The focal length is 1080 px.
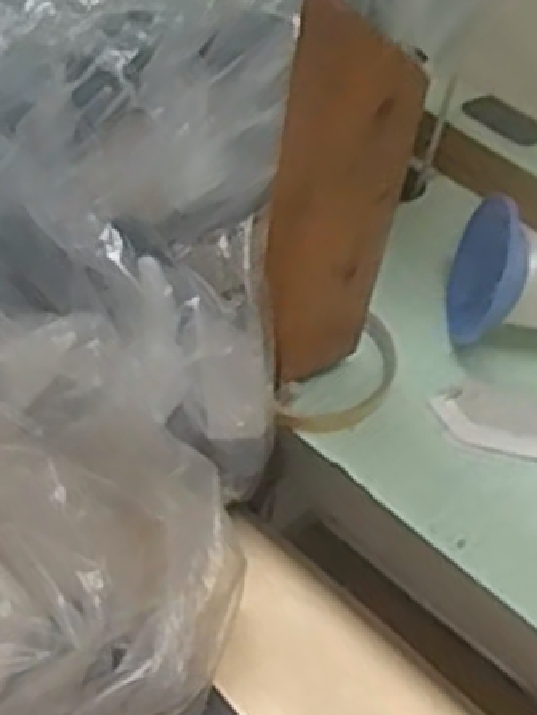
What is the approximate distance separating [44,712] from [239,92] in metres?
0.274

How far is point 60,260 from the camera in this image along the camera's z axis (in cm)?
45.7

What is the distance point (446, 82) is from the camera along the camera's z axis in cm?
61.1

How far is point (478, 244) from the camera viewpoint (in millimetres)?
546

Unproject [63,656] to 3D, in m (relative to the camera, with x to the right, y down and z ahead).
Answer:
(-0.073, 0.106, 0.375)

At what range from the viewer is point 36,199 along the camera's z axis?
0.428 metres

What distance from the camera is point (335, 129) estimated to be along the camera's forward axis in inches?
16.27

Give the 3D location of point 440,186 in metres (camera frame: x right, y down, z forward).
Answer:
(0.094, -0.095, 0.621)

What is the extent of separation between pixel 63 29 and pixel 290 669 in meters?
0.279

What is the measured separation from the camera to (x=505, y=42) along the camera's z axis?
0.599 metres

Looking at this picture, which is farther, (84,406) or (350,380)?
(350,380)

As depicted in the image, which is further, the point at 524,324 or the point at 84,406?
the point at 524,324

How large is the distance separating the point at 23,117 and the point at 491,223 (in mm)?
239

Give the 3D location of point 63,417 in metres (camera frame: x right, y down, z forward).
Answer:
(-0.081, 0.024, 0.418)

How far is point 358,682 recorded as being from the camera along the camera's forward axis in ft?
1.541

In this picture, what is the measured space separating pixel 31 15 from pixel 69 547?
0.198 m

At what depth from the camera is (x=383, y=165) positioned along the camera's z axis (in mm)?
432

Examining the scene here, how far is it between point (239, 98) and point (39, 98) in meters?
0.108

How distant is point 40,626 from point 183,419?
0.115 meters

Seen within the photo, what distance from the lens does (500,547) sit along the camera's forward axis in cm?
48.2
